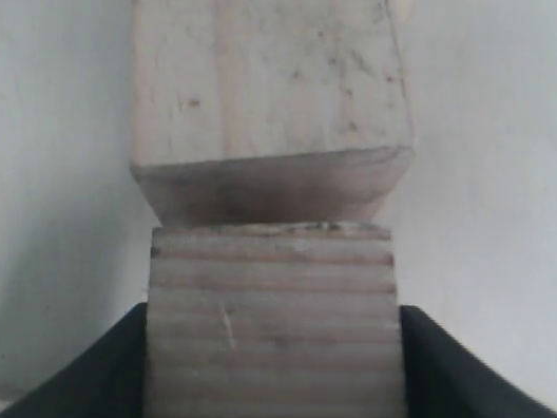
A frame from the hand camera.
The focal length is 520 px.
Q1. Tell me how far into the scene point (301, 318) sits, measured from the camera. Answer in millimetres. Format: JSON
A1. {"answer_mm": 99}

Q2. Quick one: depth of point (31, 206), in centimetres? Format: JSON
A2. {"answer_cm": 16.6}

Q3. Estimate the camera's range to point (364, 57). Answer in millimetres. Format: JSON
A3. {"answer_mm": 114}

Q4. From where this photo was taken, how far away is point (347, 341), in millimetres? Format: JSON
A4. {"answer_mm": 98}

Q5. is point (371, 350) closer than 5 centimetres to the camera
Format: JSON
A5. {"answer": false}

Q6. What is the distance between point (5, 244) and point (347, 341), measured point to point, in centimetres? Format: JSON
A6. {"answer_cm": 11.7}

